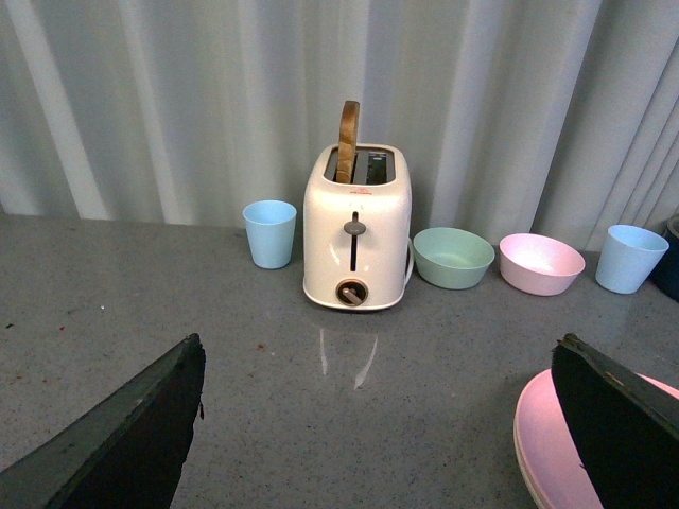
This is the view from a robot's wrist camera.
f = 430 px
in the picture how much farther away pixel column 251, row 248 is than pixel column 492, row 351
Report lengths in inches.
About 5.3 inches.
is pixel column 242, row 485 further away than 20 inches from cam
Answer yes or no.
No.
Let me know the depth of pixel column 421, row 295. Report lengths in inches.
About 24.0 inches.
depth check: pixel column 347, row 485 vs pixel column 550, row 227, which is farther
Pixel column 550, row 227.
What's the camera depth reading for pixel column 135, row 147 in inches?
About 28.3 inches.
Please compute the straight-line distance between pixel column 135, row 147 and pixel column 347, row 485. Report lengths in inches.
About 25.0 inches.
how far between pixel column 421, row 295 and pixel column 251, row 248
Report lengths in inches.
About 10.4 inches.
